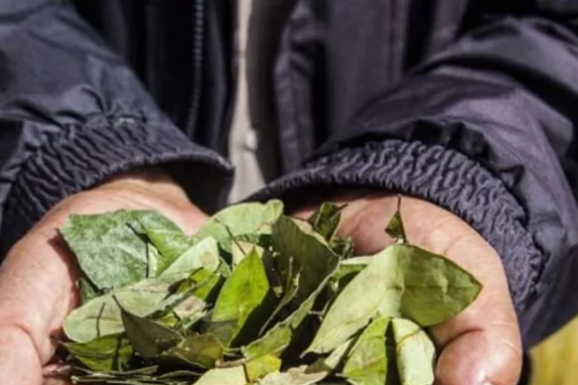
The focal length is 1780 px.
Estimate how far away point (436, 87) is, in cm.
73.9
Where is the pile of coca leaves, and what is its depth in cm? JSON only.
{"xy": [255, 329], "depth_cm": 70.4}
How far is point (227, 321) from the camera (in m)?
0.696
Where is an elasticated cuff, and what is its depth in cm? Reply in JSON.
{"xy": [438, 189], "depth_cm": 69.9}
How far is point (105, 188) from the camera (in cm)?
74.1
